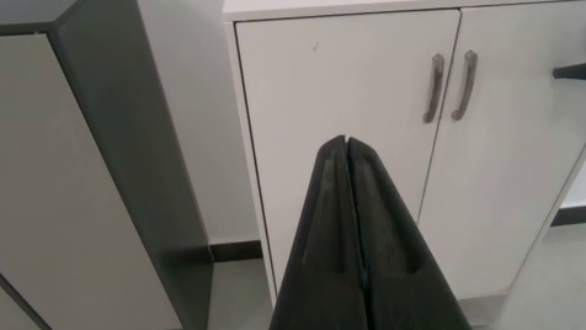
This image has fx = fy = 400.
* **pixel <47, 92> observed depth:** 17.8 in.
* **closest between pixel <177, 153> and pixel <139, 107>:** Pixel <139, 107>.
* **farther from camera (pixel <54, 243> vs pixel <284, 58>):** Pixel <54, 243>.
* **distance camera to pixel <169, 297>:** 28.0 in.
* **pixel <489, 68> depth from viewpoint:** 18.4 in.
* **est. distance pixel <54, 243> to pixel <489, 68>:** 25.2 in.
